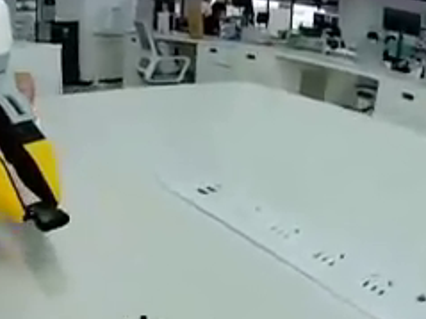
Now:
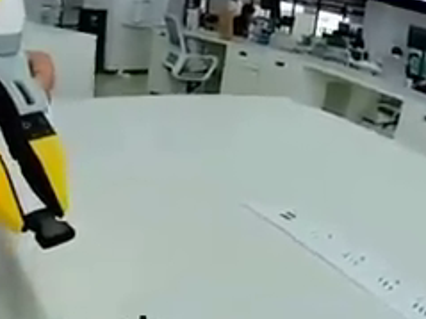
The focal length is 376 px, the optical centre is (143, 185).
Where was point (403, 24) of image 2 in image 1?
[378, 8]
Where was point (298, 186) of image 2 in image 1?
[232, 159]
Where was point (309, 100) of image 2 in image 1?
[284, 87]
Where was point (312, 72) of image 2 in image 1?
[285, 61]
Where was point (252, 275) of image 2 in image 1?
[142, 255]
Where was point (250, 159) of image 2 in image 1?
[181, 138]
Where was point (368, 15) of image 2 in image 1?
[341, 3]
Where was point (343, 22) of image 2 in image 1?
[318, 13]
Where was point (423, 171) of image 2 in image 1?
[391, 138]
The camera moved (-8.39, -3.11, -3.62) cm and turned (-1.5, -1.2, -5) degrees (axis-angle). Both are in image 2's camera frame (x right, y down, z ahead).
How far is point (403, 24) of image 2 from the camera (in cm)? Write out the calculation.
Match in image 1: (378, 8)
Lens distortion: too large to triangulate
Depth by eye ≈ 399.3 cm
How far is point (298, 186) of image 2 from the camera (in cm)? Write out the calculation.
Match in image 1: (232, 159)
Lens distortion: too large to triangulate
Depth by eye ≈ 43.9 cm
